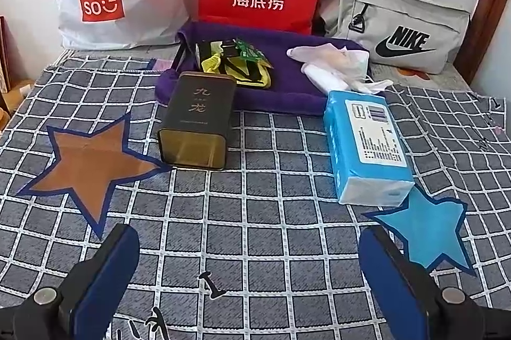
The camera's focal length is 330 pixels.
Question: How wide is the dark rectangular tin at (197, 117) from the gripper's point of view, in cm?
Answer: 7.8 centimetres

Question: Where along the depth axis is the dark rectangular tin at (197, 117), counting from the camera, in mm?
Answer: 373 millimetres

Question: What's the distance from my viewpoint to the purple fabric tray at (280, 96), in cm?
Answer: 46.6 centimetres

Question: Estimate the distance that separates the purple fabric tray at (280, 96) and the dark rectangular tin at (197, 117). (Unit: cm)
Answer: 14.4 centimetres

